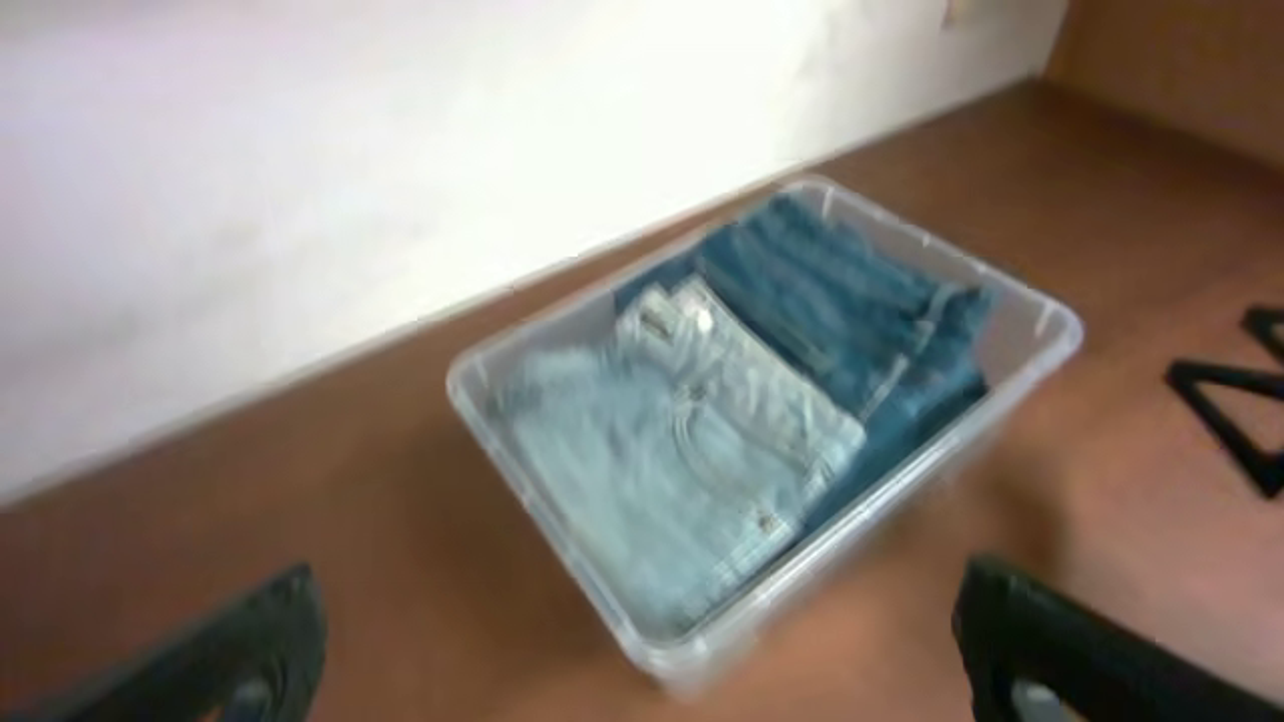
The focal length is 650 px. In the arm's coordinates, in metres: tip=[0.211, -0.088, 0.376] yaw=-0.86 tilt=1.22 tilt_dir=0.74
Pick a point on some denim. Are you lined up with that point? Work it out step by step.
Denim: pixel (689, 444)
Spot straight below the gripper: below the image
Gap right in the image ≈ 0.008 m
Gap up in the image ≈ 0.220 m
Image right, in the arm's axes = (cos(yaw), sin(yaw)) = (cos(-0.86), sin(-0.86)) = (0.652, -0.758)
Image up, in the arm's axes = (-sin(yaw), cos(yaw)) = (0.758, 0.652)
Move = gap right × image right + gap up × image up = 0.008 × (0.652, -0.758) + 0.220 × (0.758, 0.652) = (0.172, 0.137) m
Target = tip + move = (0.211, -0.088) + (0.172, 0.137) = (0.383, 0.049) m
Length of the move = √(0.172² + 0.137²) = 0.220 m
Lined up (within 0.02 m)? 0.220 ≥ 0.02, so no
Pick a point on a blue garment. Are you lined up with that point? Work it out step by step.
Blue garment: pixel (871, 323)
Spot straight below the gripper: below the image
Gap right in the image ≈ 0.148 m
Gap up in the image ≈ 0.313 m
Image right, in the arm's axes = (cos(yaw), sin(yaw)) = (cos(-0.86), sin(-0.86)) = (0.652, -0.758)
Image up, in the arm's axes = (-sin(yaw), cos(yaw)) = (0.758, 0.652)
Move = gap right × image right + gap up × image up = 0.148 × (0.652, -0.758) + 0.313 × (0.758, 0.652) = (0.334, 0.092) m
Target = tip + move = (0.211, -0.088) + (0.334, 0.092) = (0.545, 0.004) m
Length of the move = √(0.334² + 0.092²) = 0.346 m
Lined up (within 0.02 m)? 0.346 ≥ 0.02, so no
